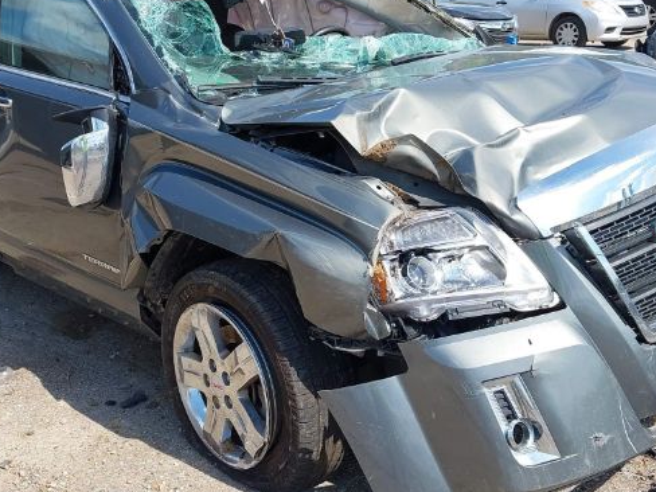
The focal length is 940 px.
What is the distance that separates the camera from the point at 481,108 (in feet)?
10.1

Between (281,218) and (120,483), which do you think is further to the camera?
(120,483)

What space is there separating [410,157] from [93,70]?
1.58m

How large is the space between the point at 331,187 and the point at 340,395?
62 cm

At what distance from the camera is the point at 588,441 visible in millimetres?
2685

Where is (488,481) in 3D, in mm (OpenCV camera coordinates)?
(441, 649, 2641)

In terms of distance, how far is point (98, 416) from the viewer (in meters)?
3.94

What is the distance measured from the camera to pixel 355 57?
13.1ft

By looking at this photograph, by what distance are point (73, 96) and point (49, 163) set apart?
12.5 inches

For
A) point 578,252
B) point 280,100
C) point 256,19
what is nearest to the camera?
point 578,252

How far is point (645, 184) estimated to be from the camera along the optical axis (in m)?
2.90

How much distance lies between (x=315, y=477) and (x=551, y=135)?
1.34 metres

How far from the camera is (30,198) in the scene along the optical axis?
4083 mm

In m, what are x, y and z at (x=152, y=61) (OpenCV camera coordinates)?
(-0.67, -0.71, 3.51)

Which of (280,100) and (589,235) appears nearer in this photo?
(589,235)

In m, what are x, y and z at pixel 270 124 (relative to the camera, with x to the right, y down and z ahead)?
(-0.19, -0.40, 3.03)

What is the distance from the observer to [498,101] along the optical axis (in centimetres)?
315

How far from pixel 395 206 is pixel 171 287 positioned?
1.11 m

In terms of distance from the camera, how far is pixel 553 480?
266cm

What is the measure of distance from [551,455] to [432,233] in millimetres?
695

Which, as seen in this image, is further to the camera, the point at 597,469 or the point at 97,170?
the point at 97,170

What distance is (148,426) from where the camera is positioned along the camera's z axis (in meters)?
3.82

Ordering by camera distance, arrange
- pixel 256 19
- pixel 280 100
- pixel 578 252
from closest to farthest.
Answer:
pixel 578 252, pixel 280 100, pixel 256 19
